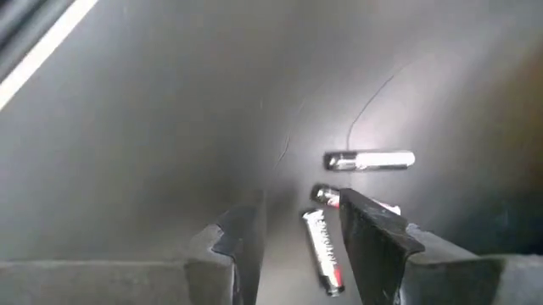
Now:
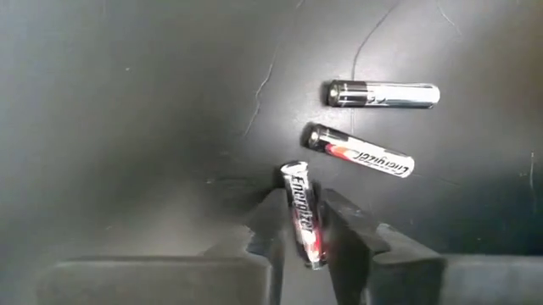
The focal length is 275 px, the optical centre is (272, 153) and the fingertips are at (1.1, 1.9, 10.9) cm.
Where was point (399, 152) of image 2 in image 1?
[386, 202]
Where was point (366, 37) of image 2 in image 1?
[355, 119]
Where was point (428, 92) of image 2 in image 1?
[405, 156]
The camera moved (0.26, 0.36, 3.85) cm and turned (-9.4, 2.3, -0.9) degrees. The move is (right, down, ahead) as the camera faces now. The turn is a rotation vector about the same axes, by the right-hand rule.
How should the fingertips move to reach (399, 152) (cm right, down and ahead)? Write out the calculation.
In image 1: (386, 202)
Lens distortion: small
Without the rotation = (386, 202) rotated by (9.4, -2.3, 0.9) degrees = (371, 158)
Parallax in x = 371 - 399 = -28 px
Pixels from centre = 371 - 272 = 99 px
Depth = (focal length * move right - pixels from centre * move ahead) / parallax = (275 * 0.26 - 99 * 3.85) / (-28) = (71.5 - 381.15) / (-28) = -309.65 / (-28) = 11.1 cm
Right of the camera = (x - centre x) * depth / focal length = (399 - 272) * 11.1 / 275 = 5.1 cm
Down from the camera = (y - centre y) * depth / focal length = (152 - 153) * 11.1 / 275 = 0.0 cm
Offset = (right, down, depth) - fingertips = (5.1, 0.0, 11.1) - (1.1, 1.9, 10.9) = (4.0, -1.9, 0.2) cm
Is that point where the fingertips would close? maybe
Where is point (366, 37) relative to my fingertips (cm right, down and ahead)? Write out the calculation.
In image 1: (355, 119)
Lens distortion: small
Without the rotation = (355, 119) rotated by (9.4, -2.3, 0.9) degrees = (347, 74)
Parallax in y = 74 - 37 = 37 px
Pixels from centre = 74 - 153 = -79 px
Depth = (focal length * move down - pixels from centre * move ahead) / parallax = (275 * 0.36 - (-79) * 3.85) / 37 = (99 - (-304.15)) / 37 = 403.15 / 37 = 10.9 cm
Right of the camera = (x - centre x) * depth / focal length = (366 - 272) * 10.9 / 275 = 3.7 cm
Down from the camera = (y - centre y) * depth / focal length = (37 - 153) * 10.9 / 275 = -4.6 cm
Offset = (right, down, depth) - fingertips = (3.7, -4.6, 10.9) - (1.1, 1.9, 10.9) = (2.6, -6.5, 0.0) cm
Is that point where the fingertips would close? no
